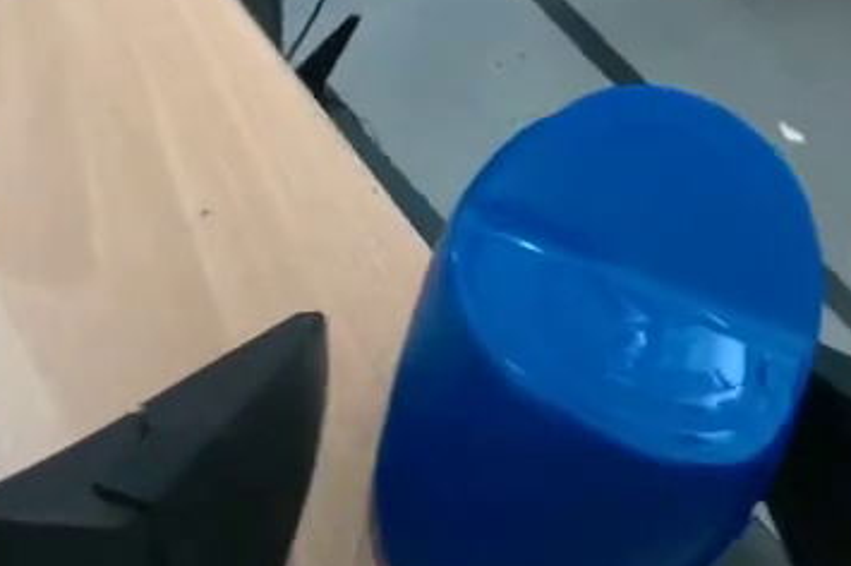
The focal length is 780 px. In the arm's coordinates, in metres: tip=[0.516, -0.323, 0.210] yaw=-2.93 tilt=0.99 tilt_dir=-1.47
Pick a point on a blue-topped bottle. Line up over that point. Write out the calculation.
Blue-topped bottle: pixel (624, 312)
Spot straight below the gripper: (540, 340)
Offset right in the picture ~ 0.000 m
Offset up in the picture ~ -0.011 m (as if seen from straight overhead; perspective puts the point's pixel above the landing spot)
Picture right, in the arm's axes = (cos(yaw), sin(yaw)) = (cos(-2.93), sin(-2.93)) = (-0.978, -0.210)
Picture up, in the arm's axes = (-sin(yaw), cos(yaw)) = (0.210, -0.978)
Move = offset right * picture right + offset up * picture up = 0.000 * (-0.978, -0.210) + (-0.011) * (0.210, -0.978) = (-0.002, 0.011) m
Goal = tip + move = (0.516, -0.323) + (-0.002, 0.011) = (0.514, -0.312) m
Length of the move = sqrt((-0.002)**2 + 0.011**2) = 0.011 m
Lined up to begin with (within 0.02 m)? 0.011 < 0.02, so yes
